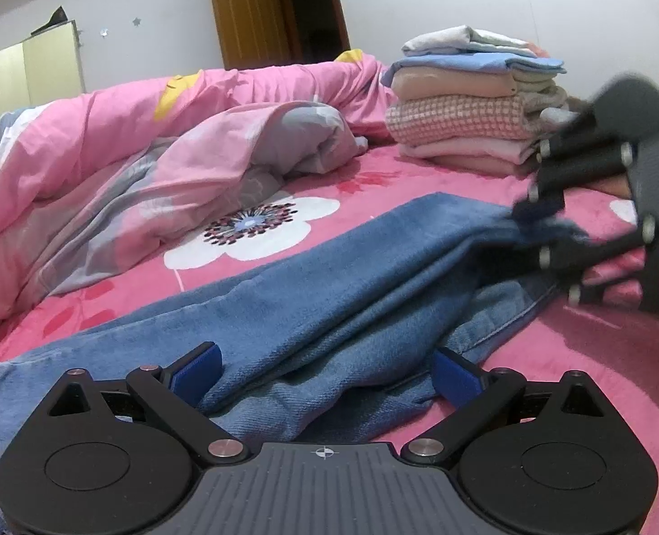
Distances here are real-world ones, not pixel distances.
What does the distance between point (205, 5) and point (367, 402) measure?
2926 mm

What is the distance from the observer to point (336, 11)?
1784 millimetres

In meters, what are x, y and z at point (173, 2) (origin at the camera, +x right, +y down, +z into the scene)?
(-1.188, -2.032, 1.784)

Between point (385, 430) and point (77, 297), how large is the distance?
0.407 metres

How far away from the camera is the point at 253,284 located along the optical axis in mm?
231

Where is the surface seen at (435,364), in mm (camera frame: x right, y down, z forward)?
(45, 41, 134)

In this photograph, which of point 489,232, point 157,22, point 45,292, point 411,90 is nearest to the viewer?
point 489,232

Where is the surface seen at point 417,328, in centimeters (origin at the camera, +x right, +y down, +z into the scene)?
(3.8, 2.6, 14.2)

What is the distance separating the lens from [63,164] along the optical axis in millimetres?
332

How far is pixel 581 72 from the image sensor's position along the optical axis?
896 millimetres

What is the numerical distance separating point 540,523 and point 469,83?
1.693 feet

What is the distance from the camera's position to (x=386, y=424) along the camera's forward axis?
0.426 feet

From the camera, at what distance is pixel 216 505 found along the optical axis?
1.61 inches

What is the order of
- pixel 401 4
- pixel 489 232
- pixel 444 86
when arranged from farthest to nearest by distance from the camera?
1. pixel 401 4
2. pixel 444 86
3. pixel 489 232

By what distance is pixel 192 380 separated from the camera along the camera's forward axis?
0.362ft

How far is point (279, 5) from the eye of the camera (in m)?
2.179

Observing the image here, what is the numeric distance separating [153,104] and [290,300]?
0.426 meters

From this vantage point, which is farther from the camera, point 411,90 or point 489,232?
point 411,90

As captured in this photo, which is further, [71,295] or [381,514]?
[71,295]

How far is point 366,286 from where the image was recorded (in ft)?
0.473

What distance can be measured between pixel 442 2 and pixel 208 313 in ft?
5.850

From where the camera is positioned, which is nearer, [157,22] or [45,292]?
[45,292]

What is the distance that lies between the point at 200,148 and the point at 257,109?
12.0 centimetres
